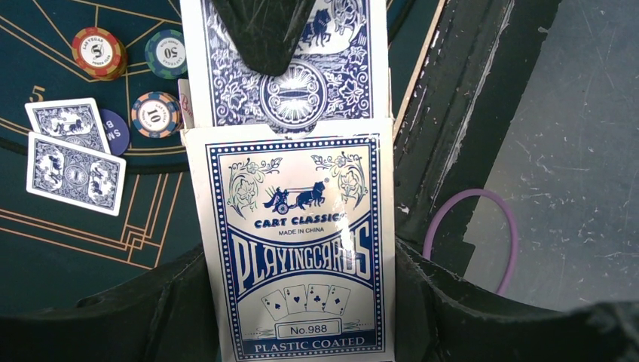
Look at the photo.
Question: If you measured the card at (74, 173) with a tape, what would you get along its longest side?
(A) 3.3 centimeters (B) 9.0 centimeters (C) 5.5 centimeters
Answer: B

